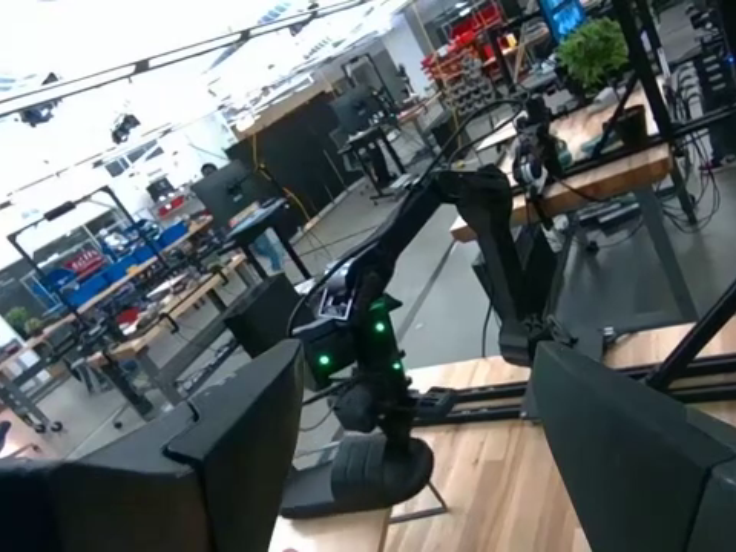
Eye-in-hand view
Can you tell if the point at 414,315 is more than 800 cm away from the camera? no
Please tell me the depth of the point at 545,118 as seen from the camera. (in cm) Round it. 174
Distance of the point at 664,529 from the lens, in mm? 63
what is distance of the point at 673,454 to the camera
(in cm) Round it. 6
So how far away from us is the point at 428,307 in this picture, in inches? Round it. 137
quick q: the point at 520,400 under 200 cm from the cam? yes
